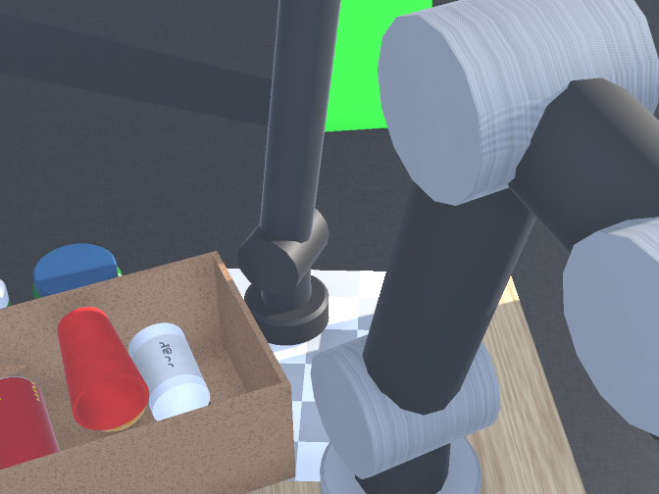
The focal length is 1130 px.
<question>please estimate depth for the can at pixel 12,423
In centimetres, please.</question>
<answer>100.3cm.</answer>
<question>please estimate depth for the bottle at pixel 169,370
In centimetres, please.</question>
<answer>102.0cm.</answer>
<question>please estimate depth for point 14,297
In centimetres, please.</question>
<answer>230.4cm.</answer>
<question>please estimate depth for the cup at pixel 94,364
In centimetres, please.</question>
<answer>97.8cm.</answer>
